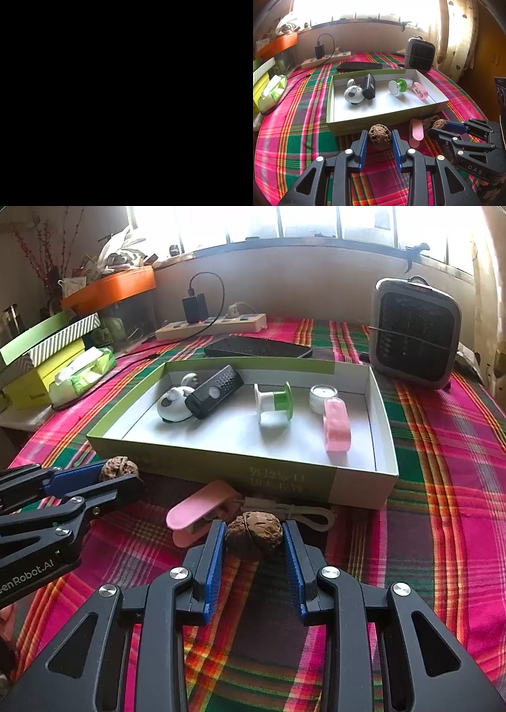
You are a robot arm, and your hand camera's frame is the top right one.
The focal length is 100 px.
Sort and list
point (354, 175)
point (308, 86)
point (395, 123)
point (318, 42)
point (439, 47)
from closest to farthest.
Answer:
point (354, 175)
point (395, 123)
point (308, 86)
point (318, 42)
point (439, 47)

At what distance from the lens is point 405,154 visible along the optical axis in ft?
0.24

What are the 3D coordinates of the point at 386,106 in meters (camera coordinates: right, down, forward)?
(0.014, -0.002, 0.196)

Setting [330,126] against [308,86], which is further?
[308,86]

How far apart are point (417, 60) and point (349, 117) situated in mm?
306

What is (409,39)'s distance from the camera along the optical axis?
0.28m

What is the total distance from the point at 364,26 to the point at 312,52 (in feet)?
1.14

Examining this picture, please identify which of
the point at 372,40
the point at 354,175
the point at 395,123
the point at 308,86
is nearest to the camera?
the point at 354,175

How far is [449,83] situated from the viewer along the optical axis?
1.114 feet

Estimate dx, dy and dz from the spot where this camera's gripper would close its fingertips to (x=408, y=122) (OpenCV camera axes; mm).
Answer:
(54, -7, 42)

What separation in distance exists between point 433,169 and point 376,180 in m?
0.08

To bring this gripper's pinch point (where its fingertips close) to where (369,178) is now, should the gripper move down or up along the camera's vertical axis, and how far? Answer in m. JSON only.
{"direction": "down", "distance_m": 0.057}

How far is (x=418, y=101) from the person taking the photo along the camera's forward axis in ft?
0.71

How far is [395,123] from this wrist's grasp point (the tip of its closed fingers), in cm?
4.3

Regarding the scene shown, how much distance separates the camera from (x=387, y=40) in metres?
0.50

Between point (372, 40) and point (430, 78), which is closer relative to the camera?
point (430, 78)

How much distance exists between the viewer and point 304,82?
24.4 cm

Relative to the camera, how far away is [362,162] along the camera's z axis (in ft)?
0.24

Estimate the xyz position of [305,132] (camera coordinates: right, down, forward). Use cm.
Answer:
(-13.4, 4.6, 13.5)

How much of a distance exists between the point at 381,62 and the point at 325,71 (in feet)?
0.77

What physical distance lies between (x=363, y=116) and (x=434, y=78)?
0.33 metres

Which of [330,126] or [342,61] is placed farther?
[342,61]

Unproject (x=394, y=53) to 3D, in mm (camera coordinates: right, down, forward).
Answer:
(93, -331, 520)

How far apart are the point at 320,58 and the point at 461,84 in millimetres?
1204

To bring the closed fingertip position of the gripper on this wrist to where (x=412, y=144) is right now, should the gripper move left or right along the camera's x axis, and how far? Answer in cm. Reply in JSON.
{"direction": "right", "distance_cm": 5.1}

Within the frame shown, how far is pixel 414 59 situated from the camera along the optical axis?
1.014ft

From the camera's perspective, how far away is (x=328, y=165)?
6.2cm
